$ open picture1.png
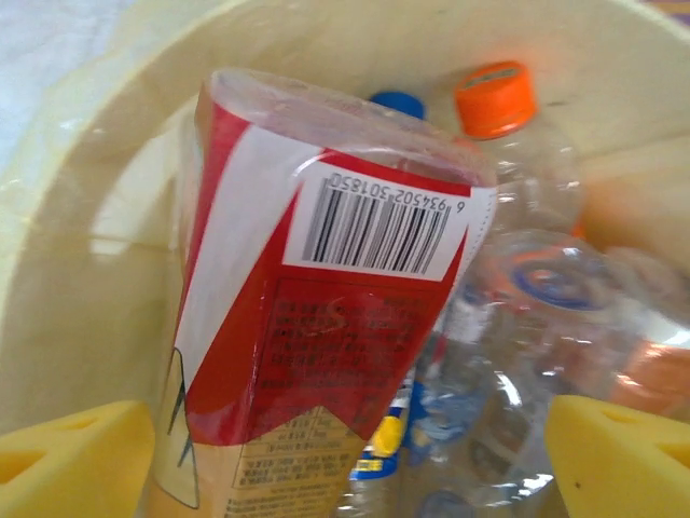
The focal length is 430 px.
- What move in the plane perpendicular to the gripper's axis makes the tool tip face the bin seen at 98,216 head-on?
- The horizontal and vertical correction to target the bin seen at 98,216 is 0.085 meters left and 0.022 meters up.
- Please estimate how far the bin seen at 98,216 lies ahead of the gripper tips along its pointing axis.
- Counting only the direction the gripper points, the bin seen at 98,216 is ahead of the jaw tips by 0.068 meters.
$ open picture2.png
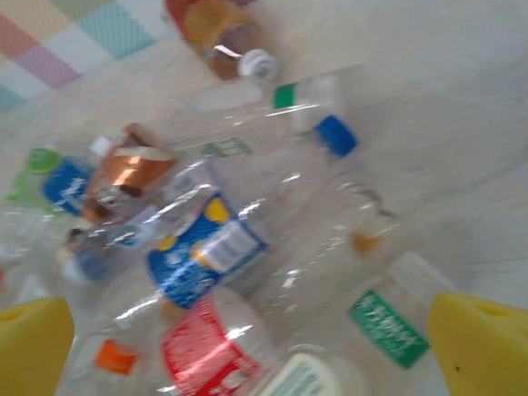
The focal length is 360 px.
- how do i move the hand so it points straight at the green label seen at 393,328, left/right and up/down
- Lining up the fingers on the green label seen at 393,328 means moving them 0.071 meters right and 0.068 meters down.
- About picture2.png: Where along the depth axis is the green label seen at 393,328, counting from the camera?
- The estimated depth of the green label seen at 393,328 from the camera is 0.171 meters.
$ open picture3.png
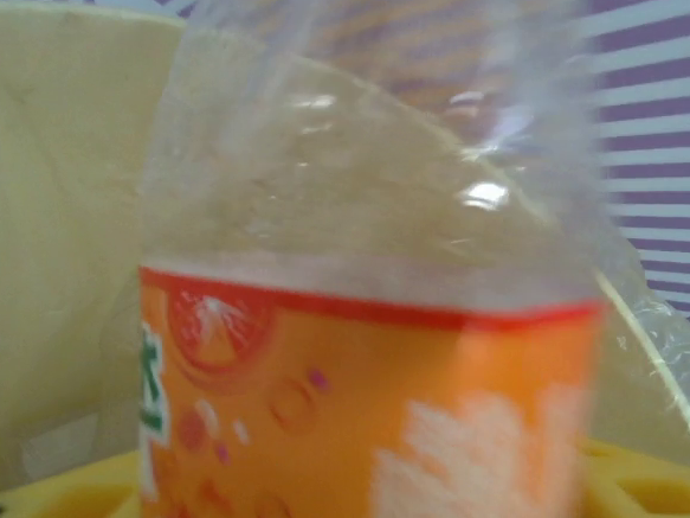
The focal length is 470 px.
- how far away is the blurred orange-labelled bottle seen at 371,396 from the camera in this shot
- Relative to the camera, the blurred orange-labelled bottle seen at 371,396 sits at a depth of 0.050 meters.
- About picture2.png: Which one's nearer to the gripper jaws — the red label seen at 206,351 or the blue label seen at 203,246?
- Of the red label seen at 206,351 and the blue label seen at 203,246, the one the claw is nearest to is the red label.
